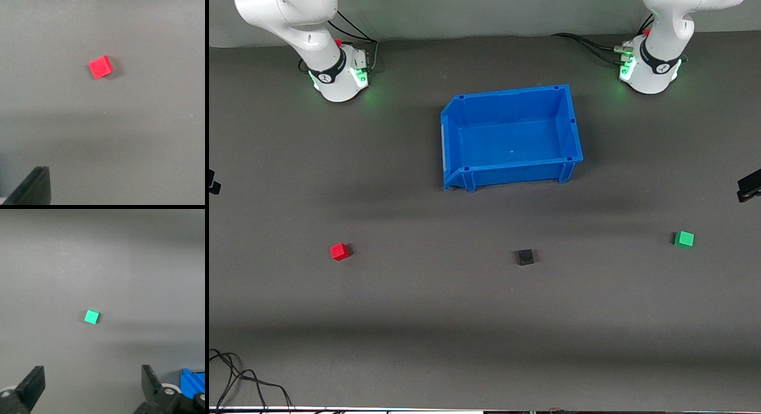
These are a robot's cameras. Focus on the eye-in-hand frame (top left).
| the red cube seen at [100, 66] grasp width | 4.6 centimeters |
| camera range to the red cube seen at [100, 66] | 55.3 centimeters |
